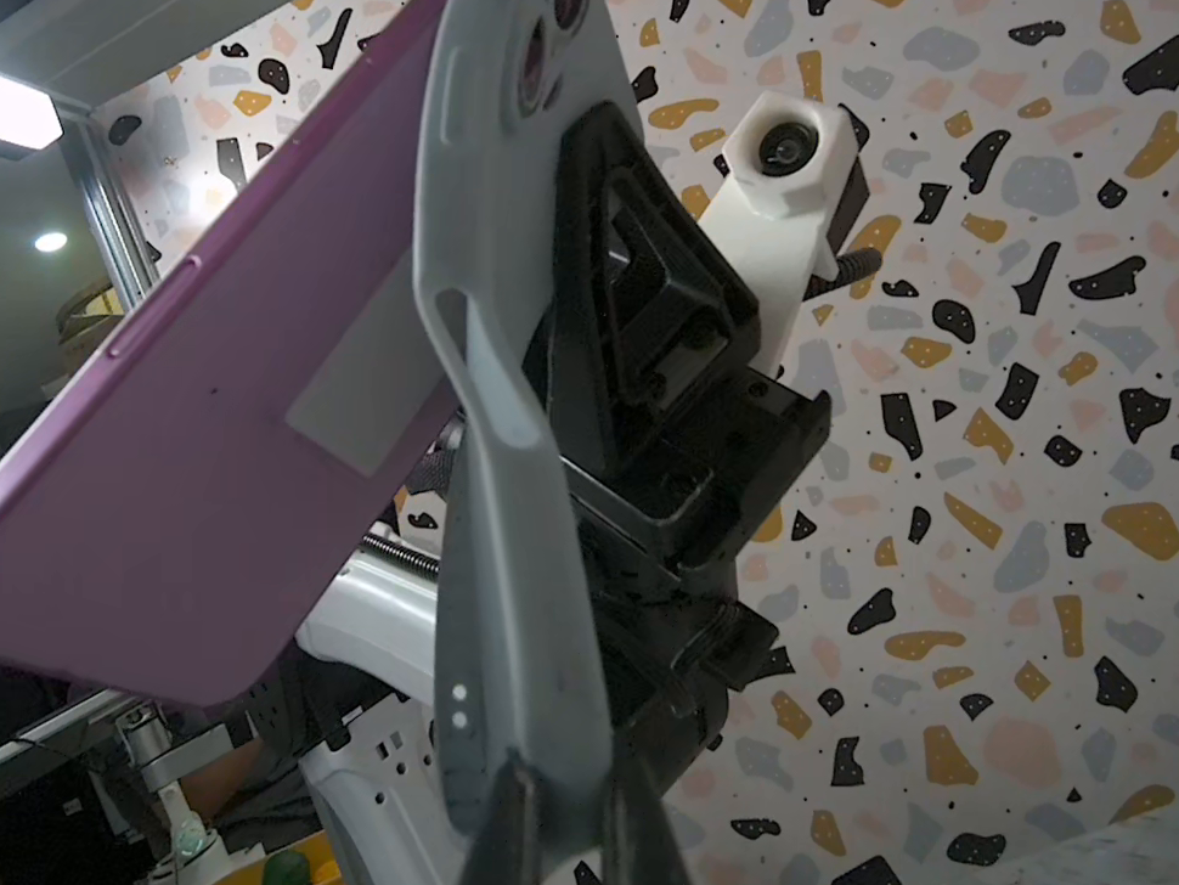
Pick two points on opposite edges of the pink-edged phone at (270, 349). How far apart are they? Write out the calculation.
Actual size ≈ 5.6 cm
Edges: (173, 264), (409, 470)
Apparent size = √((409 − 173)² + (470 − 264)²) = 313 px
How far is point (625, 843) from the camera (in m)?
0.077
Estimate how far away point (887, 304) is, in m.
0.743
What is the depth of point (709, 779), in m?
0.759
